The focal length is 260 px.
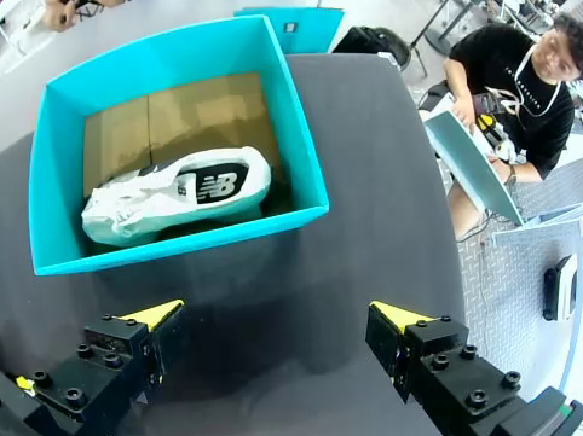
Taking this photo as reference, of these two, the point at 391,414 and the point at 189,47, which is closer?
the point at 189,47

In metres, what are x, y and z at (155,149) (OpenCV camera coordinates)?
(-0.223, -0.114, 0.365)

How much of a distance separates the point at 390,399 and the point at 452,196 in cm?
65.0

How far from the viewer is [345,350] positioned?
378 millimetres

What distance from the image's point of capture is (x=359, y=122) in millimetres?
438

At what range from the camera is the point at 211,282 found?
14.18 inches

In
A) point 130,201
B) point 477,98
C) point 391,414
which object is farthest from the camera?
point 477,98

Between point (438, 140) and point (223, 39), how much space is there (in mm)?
620

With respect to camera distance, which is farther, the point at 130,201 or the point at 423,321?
the point at 130,201

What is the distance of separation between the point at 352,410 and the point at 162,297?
0.393 meters

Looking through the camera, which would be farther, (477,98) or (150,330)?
(477,98)

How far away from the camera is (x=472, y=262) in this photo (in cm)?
133.5

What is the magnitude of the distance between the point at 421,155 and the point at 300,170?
0.297 meters

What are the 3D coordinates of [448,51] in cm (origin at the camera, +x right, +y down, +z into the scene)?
(143.6, -147.8, 159.5)

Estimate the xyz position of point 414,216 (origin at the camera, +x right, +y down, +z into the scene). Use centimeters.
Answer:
(22.6, -0.2, 43.0)

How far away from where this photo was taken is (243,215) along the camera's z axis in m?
0.355

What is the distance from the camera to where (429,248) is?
428mm

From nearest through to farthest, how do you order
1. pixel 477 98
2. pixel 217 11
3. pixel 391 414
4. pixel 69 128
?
pixel 69 128 < pixel 391 414 < pixel 477 98 < pixel 217 11

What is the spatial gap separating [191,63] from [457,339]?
0.459 meters

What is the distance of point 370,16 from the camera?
5.029ft

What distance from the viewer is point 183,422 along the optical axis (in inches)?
12.36

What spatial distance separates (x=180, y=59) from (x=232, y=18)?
0.360ft

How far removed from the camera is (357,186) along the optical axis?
16.49 inches
